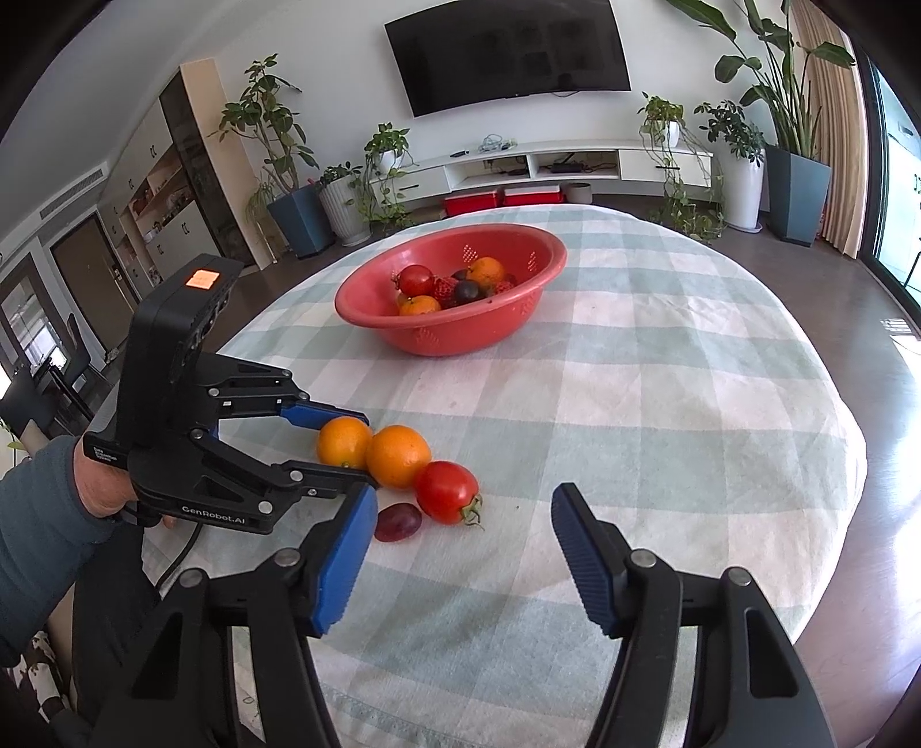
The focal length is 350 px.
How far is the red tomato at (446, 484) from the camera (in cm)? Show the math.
Real size ≈ 3.0 cm
Edges: (427, 515), (459, 464)
Size in pixels = sqrt((459 - 427)^2 + (515 - 464)^2) = 60 px
Depth = focal length * real size / size in pixels = 350 * 3.0 / 60 = 17.5 cm
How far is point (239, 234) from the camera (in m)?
2.486
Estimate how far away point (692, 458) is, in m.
0.165
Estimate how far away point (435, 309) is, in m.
0.294
